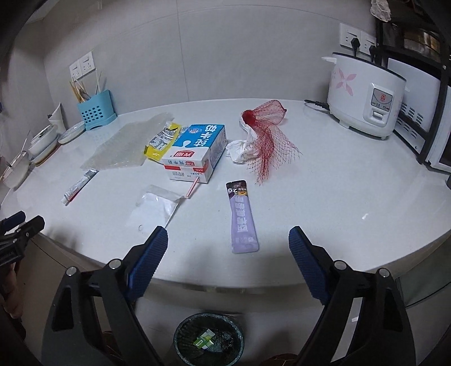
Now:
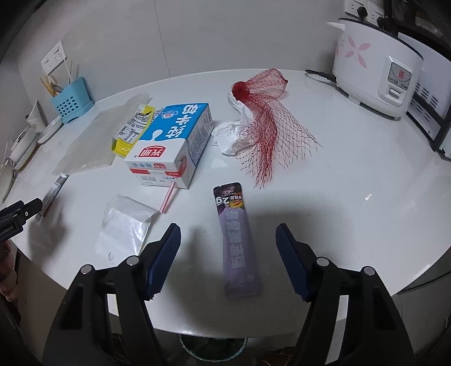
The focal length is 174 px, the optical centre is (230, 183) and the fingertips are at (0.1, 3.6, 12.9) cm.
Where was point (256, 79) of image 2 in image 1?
[261, 108]
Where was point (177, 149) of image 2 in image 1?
[203, 153]
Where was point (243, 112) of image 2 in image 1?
[250, 133]
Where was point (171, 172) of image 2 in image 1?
[198, 168]
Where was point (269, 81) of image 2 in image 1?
[271, 110]
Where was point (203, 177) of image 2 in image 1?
[218, 177]
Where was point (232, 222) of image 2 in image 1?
[238, 204]
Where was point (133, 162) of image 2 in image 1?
[169, 159]
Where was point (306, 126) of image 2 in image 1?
[298, 145]
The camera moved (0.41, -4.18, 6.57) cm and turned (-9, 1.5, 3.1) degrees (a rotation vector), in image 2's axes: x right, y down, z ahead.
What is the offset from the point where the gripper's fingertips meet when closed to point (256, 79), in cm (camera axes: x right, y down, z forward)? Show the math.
In image 1: (261, 108)
Lens distortion: too large to triangulate
Depth ≈ 25.5 cm
Right of the camera ≈ 4.5 cm
Down from the camera ≈ -17.7 cm
Offset = (right, down, depth) − fingertips = (4.5, -17.7, 25.5) − (0.1, 3.6, 12.9) = (4.4, -21.3, 12.6) cm
Would closing now pinch that exact spot? no
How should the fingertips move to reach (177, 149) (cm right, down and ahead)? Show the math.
In image 1: (203, 153)
Lens distortion: small
With the camera's turn undone = (203, 153) rotated by (9, -1.5, -3.1) degrees = (195, 125)
Disparity in y = 125 − 149 = -24 px
Pixels from centre = 125 − 183 = -58 px
Depth = (focal length × move down − pixels from centre × move ahead) ÷ disparity = (174 × (-4.18) − (-58) × 6.57) ÷ (-24) = (-727.32 − (-381.06)) ÷ (-24) = -346.26 ÷ (-24) = 14.4 cm
Right of the camera ≈ -4.6 cm
Down from the camera ≈ -2.9 cm
Offset = (right, down, depth) − fingertips = (-4.6, -2.9, 14.4) − (0.1, 3.6, 12.9) = (-4.7, -6.5, 1.5) cm
Would closing now pinch that exact spot? no
